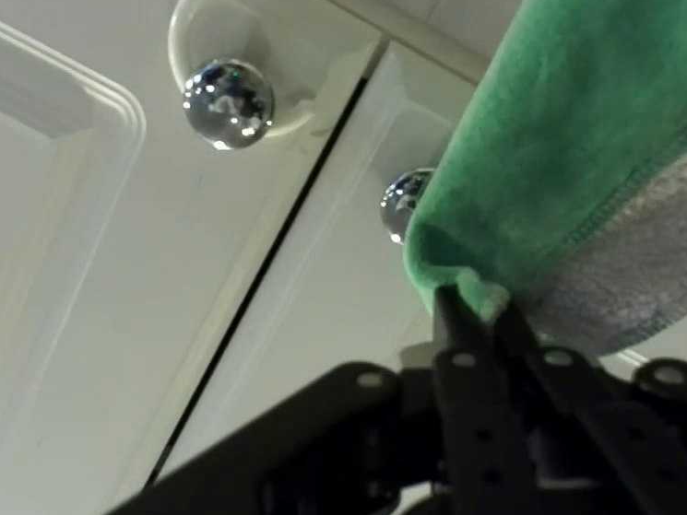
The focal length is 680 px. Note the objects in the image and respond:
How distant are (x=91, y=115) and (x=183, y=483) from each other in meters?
0.190

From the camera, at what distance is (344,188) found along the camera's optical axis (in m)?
0.264

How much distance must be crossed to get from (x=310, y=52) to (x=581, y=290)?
0.133 m

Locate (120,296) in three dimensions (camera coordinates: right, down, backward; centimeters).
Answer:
(-9.1, 1.6, -27.7)

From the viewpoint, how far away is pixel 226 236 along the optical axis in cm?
26.8

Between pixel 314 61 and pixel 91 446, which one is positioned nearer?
pixel 314 61

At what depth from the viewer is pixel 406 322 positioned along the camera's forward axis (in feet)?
0.930

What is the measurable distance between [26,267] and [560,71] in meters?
0.221

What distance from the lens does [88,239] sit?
0.268m

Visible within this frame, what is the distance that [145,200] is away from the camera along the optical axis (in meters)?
0.262

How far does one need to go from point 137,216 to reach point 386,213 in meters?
0.097

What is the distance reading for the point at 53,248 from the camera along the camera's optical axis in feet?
0.882

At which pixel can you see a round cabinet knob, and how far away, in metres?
[230,103], 0.234 metres

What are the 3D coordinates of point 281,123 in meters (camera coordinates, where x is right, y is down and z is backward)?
(-0.023, -0.049, -0.246)

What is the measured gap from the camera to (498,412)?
0.334ft

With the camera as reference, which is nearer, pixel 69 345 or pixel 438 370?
pixel 438 370

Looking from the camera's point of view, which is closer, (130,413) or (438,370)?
(438,370)

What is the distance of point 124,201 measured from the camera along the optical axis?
0.262 m
